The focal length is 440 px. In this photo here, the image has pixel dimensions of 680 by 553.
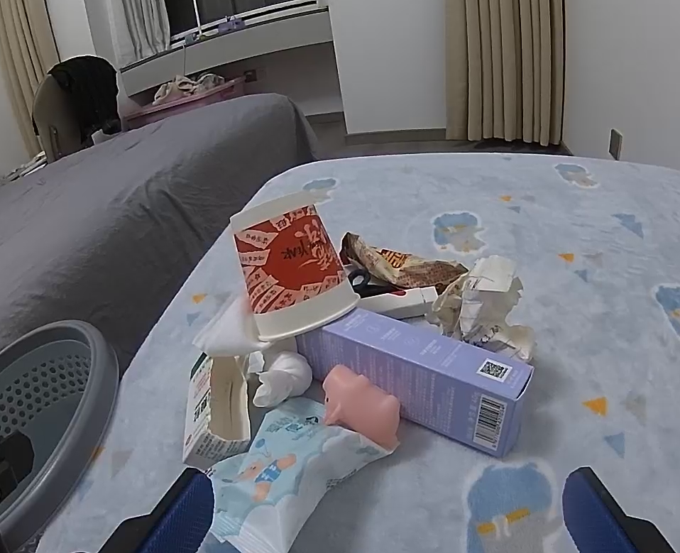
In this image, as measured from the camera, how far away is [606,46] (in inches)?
43.64

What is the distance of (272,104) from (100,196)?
63.1 cm

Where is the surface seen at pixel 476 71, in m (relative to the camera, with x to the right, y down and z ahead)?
(0.570, -0.947, 1.742)

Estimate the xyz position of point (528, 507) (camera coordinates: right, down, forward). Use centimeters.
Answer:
(9.5, 11.4, 18.3)

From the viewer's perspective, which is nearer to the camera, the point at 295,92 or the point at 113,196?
the point at 113,196

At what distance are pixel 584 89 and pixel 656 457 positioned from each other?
5.415ft

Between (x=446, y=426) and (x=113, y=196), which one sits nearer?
(x=446, y=426)

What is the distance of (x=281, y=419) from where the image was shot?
22.3 cm

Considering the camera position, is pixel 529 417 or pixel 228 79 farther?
pixel 228 79

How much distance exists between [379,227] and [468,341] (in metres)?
0.233

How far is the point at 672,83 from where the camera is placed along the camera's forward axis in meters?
0.737

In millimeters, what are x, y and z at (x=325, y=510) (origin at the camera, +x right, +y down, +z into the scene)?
(-10, 121, 205)

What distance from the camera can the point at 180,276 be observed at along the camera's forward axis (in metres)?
0.793

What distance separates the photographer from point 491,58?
5.551 ft

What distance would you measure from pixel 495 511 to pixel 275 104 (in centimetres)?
123.1

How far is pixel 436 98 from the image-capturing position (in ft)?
6.503

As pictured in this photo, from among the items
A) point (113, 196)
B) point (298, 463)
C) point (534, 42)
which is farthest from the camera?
point (534, 42)

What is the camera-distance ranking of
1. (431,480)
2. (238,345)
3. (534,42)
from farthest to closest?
1. (534,42)
2. (238,345)
3. (431,480)

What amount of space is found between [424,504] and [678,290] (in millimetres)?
295

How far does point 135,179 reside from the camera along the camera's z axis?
774 mm

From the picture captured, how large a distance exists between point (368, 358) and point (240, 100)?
3.975 feet

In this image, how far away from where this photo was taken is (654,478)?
0.174 meters

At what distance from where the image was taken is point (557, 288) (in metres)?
0.326
